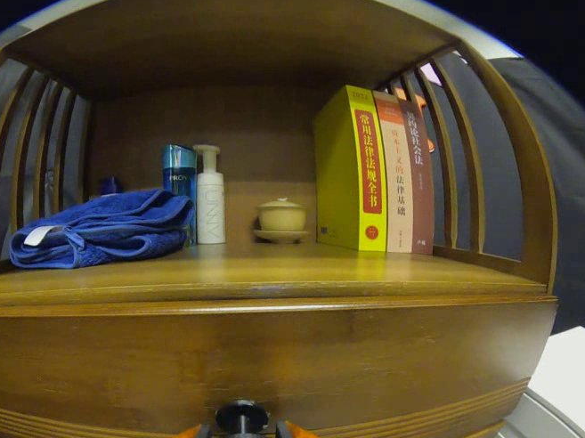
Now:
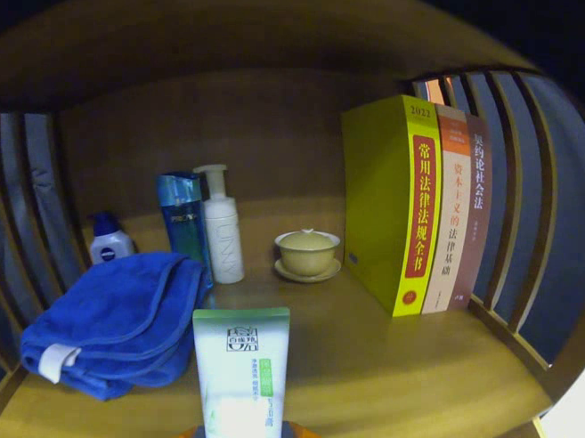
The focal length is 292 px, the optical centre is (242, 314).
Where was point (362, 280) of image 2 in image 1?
[332, 242]
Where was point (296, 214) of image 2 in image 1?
[274, 194]
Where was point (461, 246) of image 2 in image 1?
[410, 192]
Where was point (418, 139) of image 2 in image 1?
[358, 112]
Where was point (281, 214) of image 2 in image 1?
[262, 193]
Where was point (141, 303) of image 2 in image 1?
[135, 203]
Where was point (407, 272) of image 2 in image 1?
[364, 208]
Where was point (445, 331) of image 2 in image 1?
[410, 255]
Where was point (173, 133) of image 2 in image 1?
[181, 126]
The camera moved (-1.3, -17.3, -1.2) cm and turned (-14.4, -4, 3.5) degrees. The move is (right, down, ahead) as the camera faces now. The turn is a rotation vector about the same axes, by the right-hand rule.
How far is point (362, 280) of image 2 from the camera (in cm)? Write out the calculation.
Same point in image 1: (332, 242)
Lens distortion: too large to triangulate
Depth by eye ≈ 35.6 cm
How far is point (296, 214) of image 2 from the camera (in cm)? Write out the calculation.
Same point in image 1: (274, 194)
Lens distortion: too large to triangulate
Depth by eye ≈ 38.4 cm
